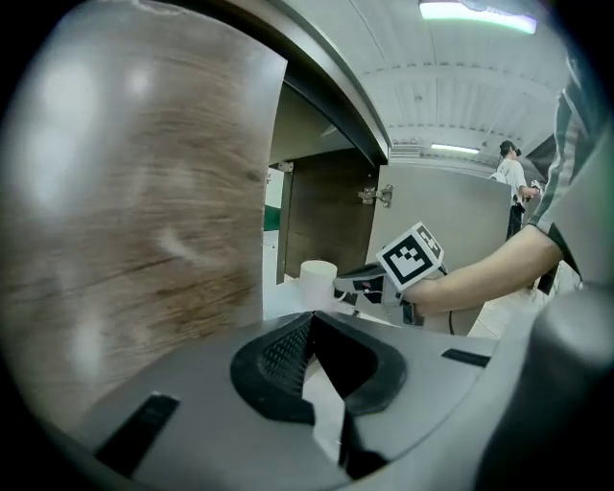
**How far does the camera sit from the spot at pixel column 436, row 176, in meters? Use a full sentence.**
Looking through the camera, the spot at pixel column 436, row 176 is about 0.273 meters away.

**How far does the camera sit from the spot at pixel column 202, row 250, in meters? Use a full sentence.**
Looking through the camera, the spot at pixel column 202, row 250 is about 0.089 meters away.

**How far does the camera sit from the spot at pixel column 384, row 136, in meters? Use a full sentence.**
Looking through the camera, the spot at pixel column 384, row 136 is about 0.315 meters away.

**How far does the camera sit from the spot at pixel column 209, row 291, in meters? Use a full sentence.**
Looking through the camera, the spot at pixel column 209, row 291 is about 0.096 meters away.

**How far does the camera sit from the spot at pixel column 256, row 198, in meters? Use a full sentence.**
Looking through the camera, the spot at pixel column 256, row 198 is about 0.113 meters away.

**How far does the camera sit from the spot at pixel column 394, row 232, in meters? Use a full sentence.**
Looking through the camera, the spot at pixel column 394, row 232 is about 0.363 meters away.

